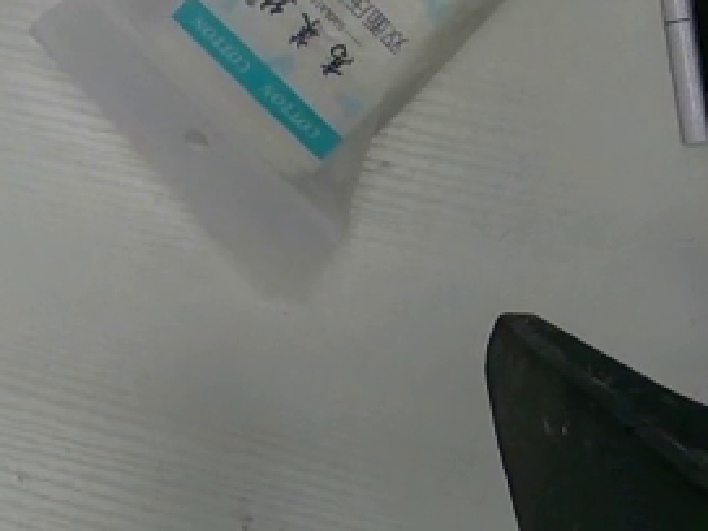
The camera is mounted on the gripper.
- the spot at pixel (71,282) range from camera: 32.2 cm.
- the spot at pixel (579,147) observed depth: 34.0 cm.
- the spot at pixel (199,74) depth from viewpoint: 29.5 cm.
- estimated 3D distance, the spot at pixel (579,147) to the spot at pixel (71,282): 17.1 cm.
